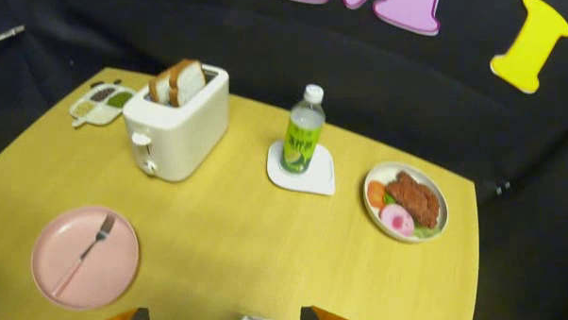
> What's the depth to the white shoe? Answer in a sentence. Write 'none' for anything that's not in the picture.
none
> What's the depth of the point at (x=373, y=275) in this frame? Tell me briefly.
0.493 metres, roughly.
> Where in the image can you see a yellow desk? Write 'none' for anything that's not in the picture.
(x=223, y=260)
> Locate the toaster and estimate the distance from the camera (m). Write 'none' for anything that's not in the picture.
(x=177, y=127), 0.476 metres
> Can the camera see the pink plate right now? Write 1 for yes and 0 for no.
1
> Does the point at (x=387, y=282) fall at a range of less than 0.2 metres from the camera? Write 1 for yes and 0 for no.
0
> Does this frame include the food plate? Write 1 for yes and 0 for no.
1
